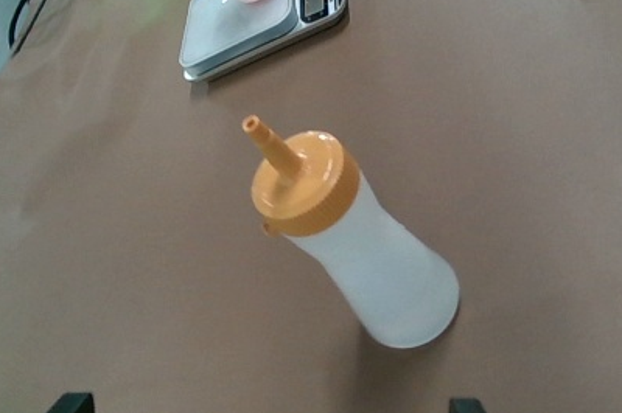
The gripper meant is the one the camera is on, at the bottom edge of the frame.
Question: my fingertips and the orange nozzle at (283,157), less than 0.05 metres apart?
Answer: no

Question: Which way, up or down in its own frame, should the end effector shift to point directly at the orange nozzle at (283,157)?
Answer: up

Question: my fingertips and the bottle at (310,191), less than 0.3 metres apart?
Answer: yes

